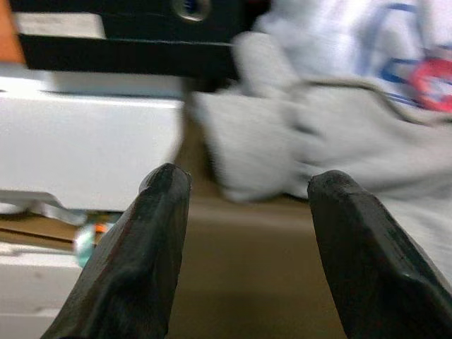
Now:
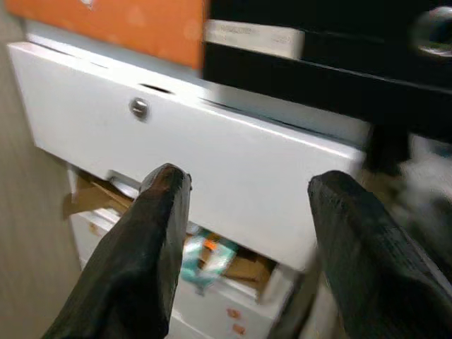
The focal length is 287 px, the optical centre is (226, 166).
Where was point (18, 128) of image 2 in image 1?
out of view
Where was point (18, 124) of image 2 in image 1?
out of view
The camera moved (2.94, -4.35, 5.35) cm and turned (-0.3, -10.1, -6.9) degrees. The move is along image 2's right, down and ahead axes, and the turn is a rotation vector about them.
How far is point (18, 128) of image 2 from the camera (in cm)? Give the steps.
Match in image 1: out of view, so can't triangulate
Estimated depth ≈ 39.0 cm
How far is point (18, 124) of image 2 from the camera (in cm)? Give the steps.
Match in image 1: out of view, so can't triangulate
Estimated depth ≈ 38.8 cm
